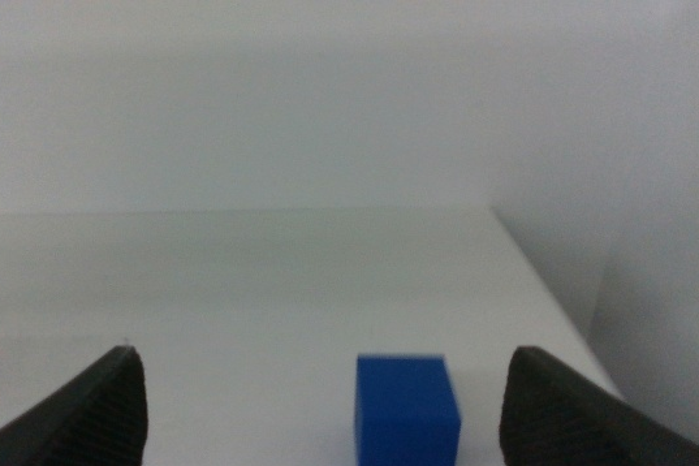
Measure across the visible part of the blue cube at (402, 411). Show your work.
Actual size: about 5.1 cm
Opposite edges: (356, 411), (458, 411)
Size in the image = 458 - 356 = 102 px
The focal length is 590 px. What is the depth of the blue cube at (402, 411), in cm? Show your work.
Depth = focal length * actual size / size in the image = 590 * 5.1 / 102 = 29.5 cm
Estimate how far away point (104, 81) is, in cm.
58.9
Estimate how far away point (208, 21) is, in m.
0.563
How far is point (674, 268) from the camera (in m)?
0.554
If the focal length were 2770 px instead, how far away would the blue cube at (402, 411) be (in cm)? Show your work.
Depth = focal length * actual size / size in the image = 2770 * 5.1 / 102 = 138.5 cm
